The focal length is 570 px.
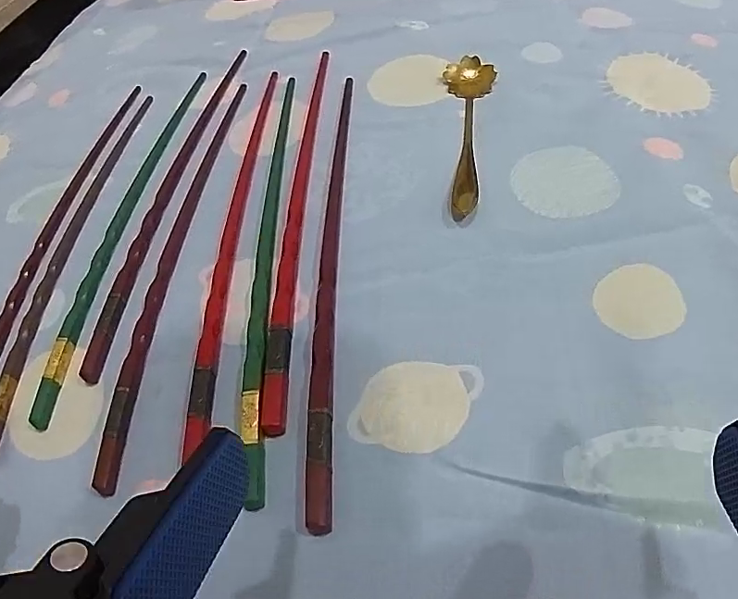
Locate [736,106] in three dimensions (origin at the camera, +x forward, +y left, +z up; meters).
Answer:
(0.254, -0.198, 0.107)

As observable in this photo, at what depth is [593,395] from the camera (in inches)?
6.82

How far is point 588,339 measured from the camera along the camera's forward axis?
18.6cm

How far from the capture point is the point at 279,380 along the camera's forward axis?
193mm

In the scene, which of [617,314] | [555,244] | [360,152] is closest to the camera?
[617,314]

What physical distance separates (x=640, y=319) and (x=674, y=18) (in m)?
0.269

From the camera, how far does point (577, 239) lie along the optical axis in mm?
214

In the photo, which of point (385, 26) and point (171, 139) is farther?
point (385, 26)

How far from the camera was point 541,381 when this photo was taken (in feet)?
0.590

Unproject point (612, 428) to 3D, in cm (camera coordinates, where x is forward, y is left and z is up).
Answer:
(16.5, -7.5, -4.1)

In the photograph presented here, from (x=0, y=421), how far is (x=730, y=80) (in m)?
0.415

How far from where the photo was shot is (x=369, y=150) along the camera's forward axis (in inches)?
10.51

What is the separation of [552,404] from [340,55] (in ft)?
0.828

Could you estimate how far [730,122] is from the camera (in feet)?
0.808

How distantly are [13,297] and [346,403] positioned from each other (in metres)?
0.183

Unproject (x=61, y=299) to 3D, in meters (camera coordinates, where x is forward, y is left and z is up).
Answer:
(0.241, 0.145, -0.002)

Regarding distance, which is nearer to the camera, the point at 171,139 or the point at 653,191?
the point at 653,191

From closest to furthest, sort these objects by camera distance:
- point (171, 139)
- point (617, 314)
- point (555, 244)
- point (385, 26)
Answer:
point (617, 314)
point (555, 244)
point (171, 139)
point (385, 26)

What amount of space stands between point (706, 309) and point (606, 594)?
111 millimetres

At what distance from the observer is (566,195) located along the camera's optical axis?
9.03 inches

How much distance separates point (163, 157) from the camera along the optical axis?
291mm

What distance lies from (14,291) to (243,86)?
174 millimetres

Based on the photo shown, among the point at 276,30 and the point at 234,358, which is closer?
the point at 234,358
